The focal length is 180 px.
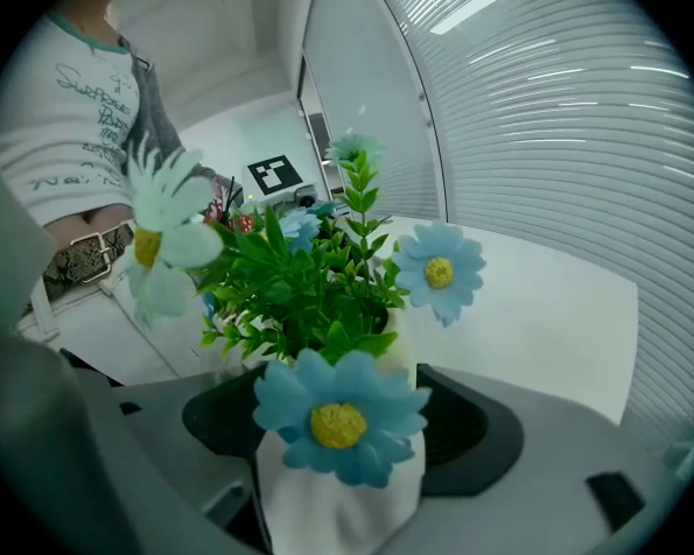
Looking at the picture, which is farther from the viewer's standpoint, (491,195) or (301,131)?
(301,131)

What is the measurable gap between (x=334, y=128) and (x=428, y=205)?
1.091m

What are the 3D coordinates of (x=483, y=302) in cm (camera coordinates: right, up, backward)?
(17.2, -3.1, -18.9)

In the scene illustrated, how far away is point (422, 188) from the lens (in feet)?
2.115

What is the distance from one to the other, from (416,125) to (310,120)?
7.065 ft

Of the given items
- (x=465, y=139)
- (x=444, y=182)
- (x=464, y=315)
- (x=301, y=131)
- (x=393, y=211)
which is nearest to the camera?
(x=464, y=315)

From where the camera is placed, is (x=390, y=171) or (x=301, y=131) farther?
(x=301, y=131)

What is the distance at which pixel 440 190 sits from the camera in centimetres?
54.5

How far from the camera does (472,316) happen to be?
7.01 inches

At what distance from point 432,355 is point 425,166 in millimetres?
687

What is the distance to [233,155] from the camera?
1805mm

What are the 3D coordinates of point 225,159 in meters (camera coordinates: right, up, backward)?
(-1.589, 1.559, -1.793)

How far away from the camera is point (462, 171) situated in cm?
45.4

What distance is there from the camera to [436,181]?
0.539 metres

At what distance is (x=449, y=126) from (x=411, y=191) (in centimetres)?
33.1

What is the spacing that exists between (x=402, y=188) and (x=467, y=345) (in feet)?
2.614

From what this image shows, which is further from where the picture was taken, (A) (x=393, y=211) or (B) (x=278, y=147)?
(B) (x=278, y=147)

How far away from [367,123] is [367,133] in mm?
58

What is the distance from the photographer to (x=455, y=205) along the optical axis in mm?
542

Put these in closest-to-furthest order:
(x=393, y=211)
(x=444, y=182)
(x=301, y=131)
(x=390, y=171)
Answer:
(x=444, y=182) < (x=390, y=171) < (x=393, y=211) < (x=301, y=131)

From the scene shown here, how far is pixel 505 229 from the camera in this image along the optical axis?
39.7 cm

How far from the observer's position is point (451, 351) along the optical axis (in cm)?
15.2

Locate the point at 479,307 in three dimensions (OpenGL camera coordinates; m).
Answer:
(0.163, -0.036, -0.185)
